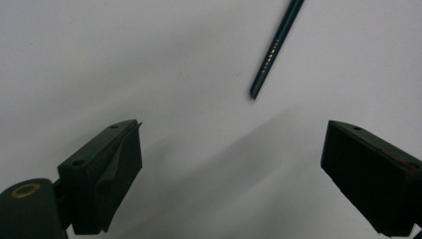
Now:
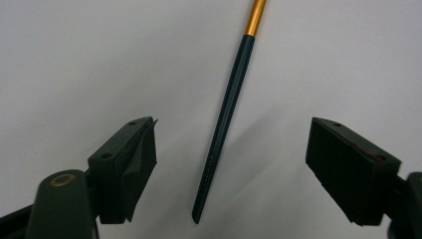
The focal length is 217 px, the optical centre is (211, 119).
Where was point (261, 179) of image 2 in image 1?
[313, 77]
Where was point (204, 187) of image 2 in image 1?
[262, 70]
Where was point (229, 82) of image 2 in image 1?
out of view
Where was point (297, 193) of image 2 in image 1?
[343, 97]
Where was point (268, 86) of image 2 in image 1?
[328, 0]
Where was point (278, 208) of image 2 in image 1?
[325, 107]
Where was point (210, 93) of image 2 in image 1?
out of view
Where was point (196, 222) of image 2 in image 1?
[250, 100]
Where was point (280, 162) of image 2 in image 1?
[331, 66]
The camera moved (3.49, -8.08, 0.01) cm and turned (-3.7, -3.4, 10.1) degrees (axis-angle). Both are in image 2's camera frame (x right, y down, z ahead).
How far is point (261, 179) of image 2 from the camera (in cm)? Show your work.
Same point in image 1: (313, 77)
Lens distortion: small
Without the rotation = (313, 77) rotated by (3.7, 3.4, -10.1) degrees = (320, 41)
Parallax in y = 41 − 179 = -138 px
Pixels from centre = 41 − 119 = -78 px
Depth = (focal length × move down − pixels from centre × move ahead) / parallax = (217 × (-8.08) − (-78) × 0.01) / (-138) = (-1753.36 − (-0.78)) / (-138) = -1752.58 / (-138) = 12.7 cm
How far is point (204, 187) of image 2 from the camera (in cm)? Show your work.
Same point in image 1: (262, 70)
Lens distortion: small
Without the rotation = (262, 70) rotated by (3.7, 3.4, -10.1) degrees = (266, 45)
Parallax in y = 45 − 187 = -142 px
Pixels from centre = 45 − 119 = -74 px
Depth = (focal length × move down − pixels from centre × move ahead) / parallax = (217 × (-8.08) − (-74) × 0.01) / (-142) = (-1753.36 − (-0.74)) / (-142) = -1752.62 / (-142) = 12.3 cm
